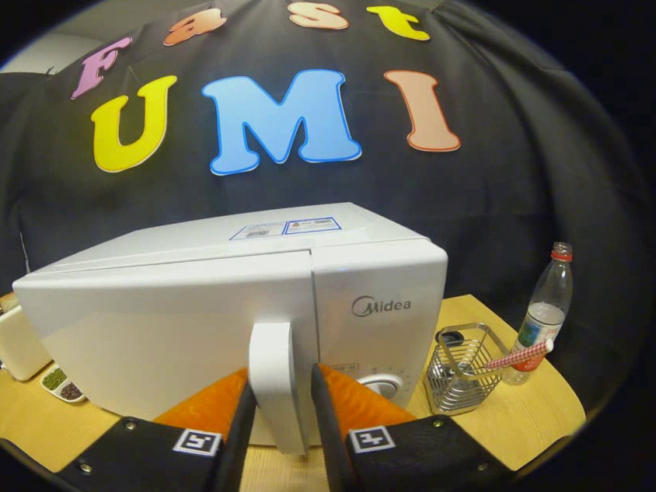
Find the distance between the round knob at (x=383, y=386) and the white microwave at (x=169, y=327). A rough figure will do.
Roughly 0.14 m in a straight line.
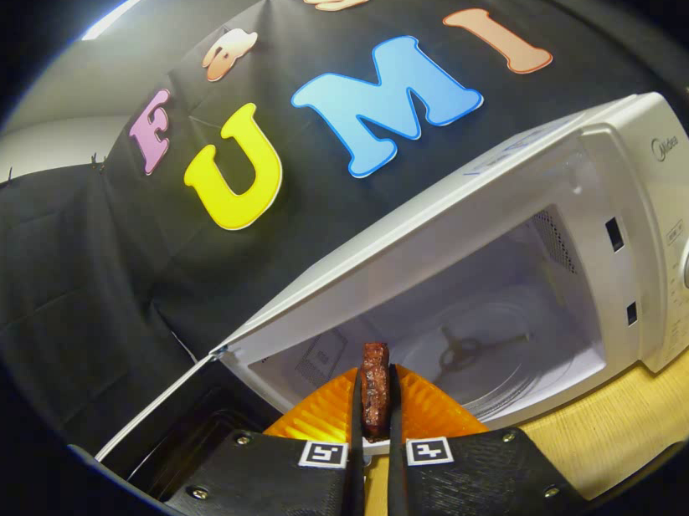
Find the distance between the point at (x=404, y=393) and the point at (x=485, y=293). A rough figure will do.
Roughly 0.29 m in a straight line.
